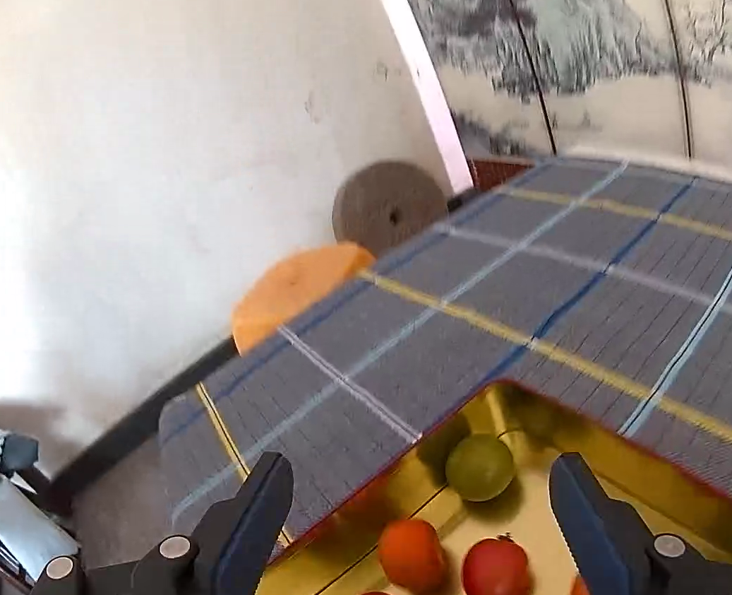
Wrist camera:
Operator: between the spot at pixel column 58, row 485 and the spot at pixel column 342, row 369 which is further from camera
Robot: The spot at pixel column 58, row 485
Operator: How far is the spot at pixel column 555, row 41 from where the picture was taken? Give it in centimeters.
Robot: 101.2 centimeters
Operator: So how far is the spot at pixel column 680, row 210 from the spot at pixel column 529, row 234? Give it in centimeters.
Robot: 16.8 centimeters
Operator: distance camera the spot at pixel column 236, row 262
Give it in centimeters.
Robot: 158.0 centimeters
